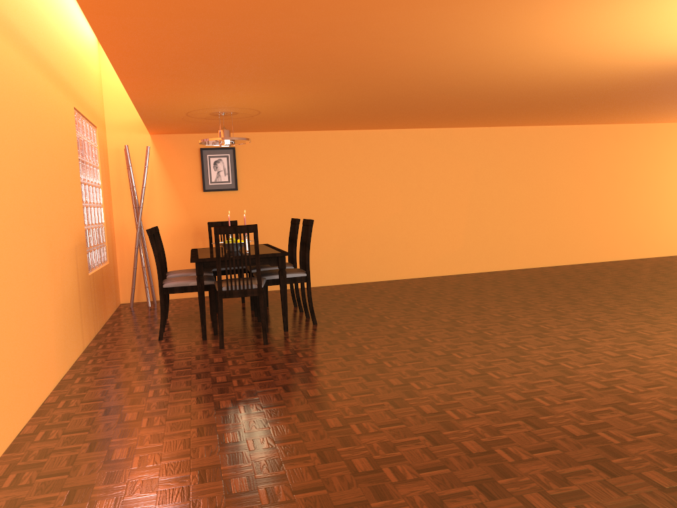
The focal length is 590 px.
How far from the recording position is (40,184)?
10.4 feet

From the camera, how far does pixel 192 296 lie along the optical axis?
6.22 metres

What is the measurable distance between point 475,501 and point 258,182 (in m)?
4.97

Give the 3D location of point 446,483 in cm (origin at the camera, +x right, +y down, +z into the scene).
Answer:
(34, 73, 186)

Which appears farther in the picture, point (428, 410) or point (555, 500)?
point (428, 410)

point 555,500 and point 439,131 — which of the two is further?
point 439,131

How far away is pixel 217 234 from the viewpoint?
148 inches

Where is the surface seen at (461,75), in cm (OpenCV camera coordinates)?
(82, -119, 391)

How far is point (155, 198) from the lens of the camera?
606cm

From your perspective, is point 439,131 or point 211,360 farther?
point 439,131

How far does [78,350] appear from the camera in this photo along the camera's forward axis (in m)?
3.82

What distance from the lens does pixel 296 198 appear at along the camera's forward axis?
6.42m

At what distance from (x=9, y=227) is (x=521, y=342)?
9.29ft

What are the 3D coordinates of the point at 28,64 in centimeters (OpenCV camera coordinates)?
(-164, -100, 310)

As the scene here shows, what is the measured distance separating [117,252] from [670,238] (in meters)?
6.78

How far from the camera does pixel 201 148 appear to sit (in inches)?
241

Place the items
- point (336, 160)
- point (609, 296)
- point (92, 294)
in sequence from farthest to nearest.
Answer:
point (336, 160) > point (609, 296) > point (92, 294)

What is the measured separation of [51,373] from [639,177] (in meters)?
7.08

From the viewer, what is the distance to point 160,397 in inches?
114

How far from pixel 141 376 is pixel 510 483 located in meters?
2.18

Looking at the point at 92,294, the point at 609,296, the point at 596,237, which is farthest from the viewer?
the point at 596,237

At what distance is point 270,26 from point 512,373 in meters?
2.05

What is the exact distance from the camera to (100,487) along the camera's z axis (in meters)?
1.96
